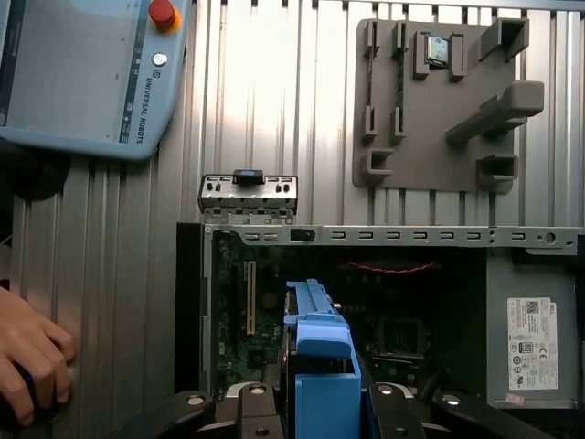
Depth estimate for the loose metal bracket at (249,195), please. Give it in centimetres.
32.7 cm
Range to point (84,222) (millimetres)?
455 mm
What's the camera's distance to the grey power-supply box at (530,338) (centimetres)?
30.4 cm
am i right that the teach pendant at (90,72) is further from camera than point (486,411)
yes
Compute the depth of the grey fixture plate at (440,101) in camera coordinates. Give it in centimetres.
46.2 cm
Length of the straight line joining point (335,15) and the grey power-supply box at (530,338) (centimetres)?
43.2 cm
